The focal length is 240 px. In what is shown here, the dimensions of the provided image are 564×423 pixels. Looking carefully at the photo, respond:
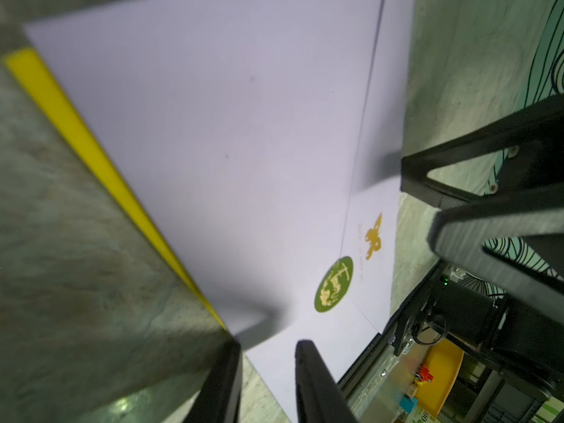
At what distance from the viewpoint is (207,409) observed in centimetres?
5.9

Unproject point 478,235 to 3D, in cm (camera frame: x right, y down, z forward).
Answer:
(7.8, 0.9, 9.9)

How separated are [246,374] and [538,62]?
0.609 m

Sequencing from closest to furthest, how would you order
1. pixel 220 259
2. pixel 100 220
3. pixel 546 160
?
pixel 100 220
pixel 220 259
pixel 546 160

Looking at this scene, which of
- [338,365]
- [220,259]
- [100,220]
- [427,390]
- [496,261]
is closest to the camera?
[100,220]

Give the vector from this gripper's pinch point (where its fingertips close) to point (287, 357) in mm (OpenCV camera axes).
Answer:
(9, 23, 35)

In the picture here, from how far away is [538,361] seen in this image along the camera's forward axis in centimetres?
25.5

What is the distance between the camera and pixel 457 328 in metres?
0.313

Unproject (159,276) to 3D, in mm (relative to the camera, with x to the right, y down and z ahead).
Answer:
(-35, 17, 65)

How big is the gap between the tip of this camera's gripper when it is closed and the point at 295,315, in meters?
0.030

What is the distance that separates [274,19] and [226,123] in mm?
28

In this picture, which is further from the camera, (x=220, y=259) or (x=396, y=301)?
(x=396, y=301)

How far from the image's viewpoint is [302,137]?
8.0 cm

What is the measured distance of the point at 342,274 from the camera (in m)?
0.144

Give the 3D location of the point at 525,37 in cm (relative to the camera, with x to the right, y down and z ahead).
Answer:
(28.1, -18.9, 29.7)

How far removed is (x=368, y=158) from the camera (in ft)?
0.387

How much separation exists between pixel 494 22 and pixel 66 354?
0.319m

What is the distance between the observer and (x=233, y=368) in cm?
7.6

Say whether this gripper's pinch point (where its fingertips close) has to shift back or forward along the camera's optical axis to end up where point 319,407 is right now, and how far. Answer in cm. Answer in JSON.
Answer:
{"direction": "back", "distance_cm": 3.3}

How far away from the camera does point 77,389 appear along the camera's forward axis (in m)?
0.058

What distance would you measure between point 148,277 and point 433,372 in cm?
81.4

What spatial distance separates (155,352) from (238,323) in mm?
31

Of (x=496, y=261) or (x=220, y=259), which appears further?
(x=496, y=261)

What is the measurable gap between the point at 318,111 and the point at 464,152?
96mm

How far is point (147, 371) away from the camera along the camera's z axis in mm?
71

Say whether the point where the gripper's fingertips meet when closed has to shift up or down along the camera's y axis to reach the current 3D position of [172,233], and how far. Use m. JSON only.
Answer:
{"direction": "up", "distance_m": 0.046}

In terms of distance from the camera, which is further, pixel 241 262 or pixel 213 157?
pixel 241 262
